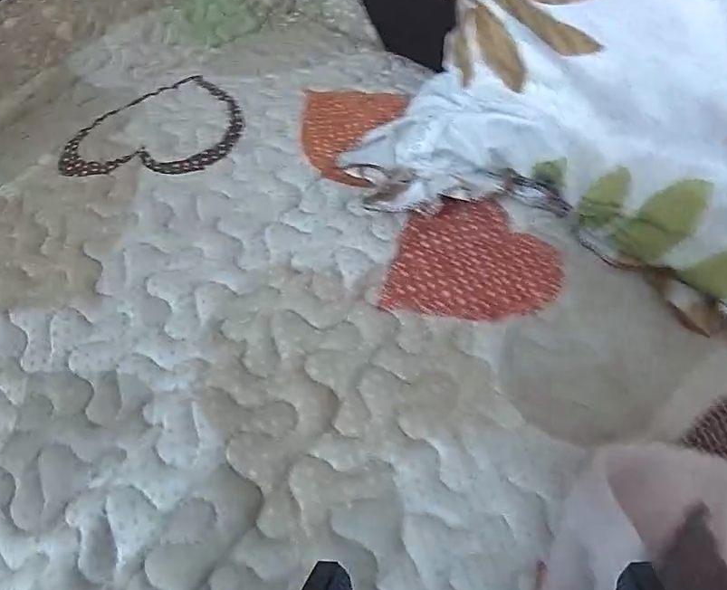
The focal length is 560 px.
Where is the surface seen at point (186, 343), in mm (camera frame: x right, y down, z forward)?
(-69, 16, 210)

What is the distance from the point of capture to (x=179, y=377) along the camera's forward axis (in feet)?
0.653

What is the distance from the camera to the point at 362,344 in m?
0.221

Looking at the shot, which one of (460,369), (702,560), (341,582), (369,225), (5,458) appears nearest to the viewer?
(341,582)

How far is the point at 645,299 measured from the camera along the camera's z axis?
0.257m

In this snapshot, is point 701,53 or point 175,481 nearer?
point 175,481

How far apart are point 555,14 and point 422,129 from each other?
9.8 centimetres

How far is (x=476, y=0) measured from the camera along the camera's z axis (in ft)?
0.962

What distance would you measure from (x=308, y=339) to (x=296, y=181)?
0.332 feet

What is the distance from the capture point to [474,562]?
167 mm

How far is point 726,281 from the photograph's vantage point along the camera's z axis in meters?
0.246

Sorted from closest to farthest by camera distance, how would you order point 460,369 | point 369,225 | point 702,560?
1. point 702,560
2. point 460,369
3. point 369,225

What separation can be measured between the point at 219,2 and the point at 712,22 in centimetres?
36.4

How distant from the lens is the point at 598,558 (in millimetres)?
148

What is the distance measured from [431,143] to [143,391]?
0.182 m

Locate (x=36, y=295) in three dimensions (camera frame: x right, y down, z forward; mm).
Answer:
(-145, -9, 217)

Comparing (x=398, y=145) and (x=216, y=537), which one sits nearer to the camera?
(x=216, y=537)

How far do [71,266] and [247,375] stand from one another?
0.344ft

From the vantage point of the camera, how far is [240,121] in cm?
31.7

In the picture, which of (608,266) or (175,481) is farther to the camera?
(608,266)

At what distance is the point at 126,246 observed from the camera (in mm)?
241

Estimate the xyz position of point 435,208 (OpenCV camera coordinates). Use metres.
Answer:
(0.034, -0.043, 0.274)

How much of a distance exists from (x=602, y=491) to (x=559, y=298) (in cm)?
10.8
